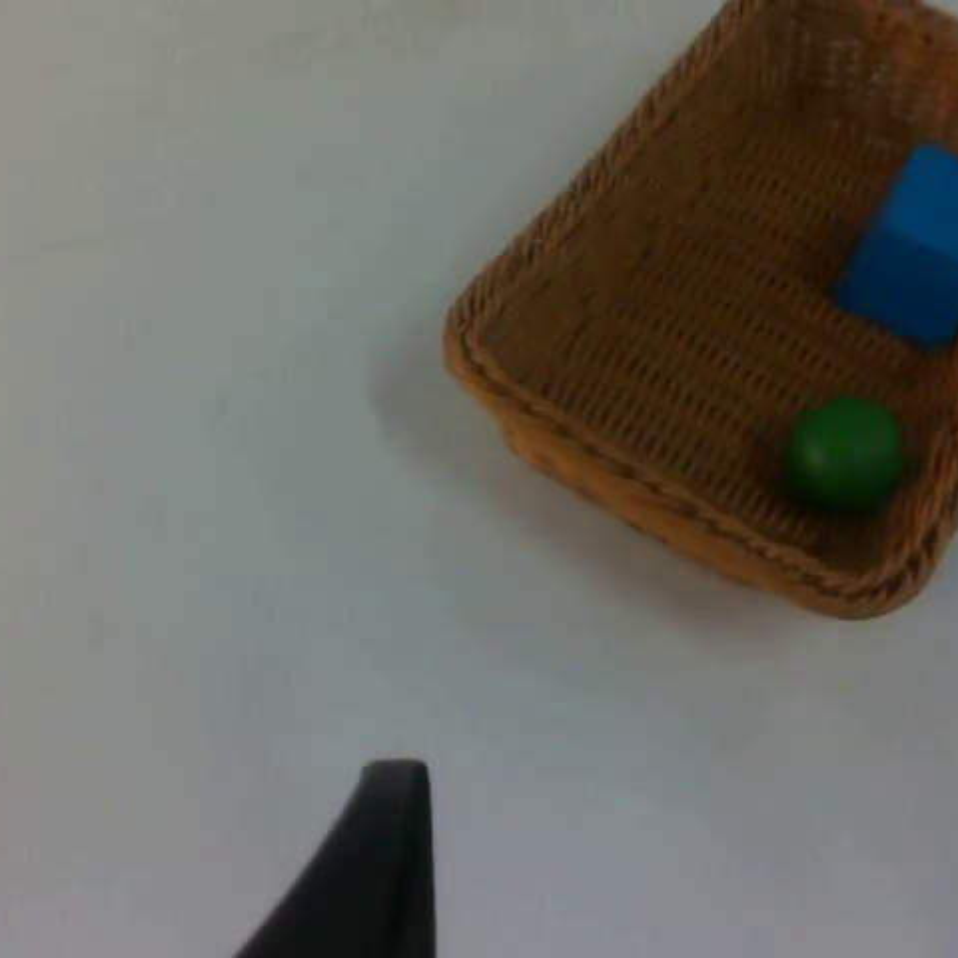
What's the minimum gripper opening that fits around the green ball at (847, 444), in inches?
Close to 1.6 inches.
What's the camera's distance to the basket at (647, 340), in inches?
It's roughly 20.1 inches from the lens.
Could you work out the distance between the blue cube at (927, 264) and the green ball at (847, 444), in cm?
It comes to 9.2 centimetres.
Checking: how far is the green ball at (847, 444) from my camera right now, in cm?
Depth: 44.6 centimetres.
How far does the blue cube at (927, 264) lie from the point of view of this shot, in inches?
It's roughly 19.1 inches from the lens.
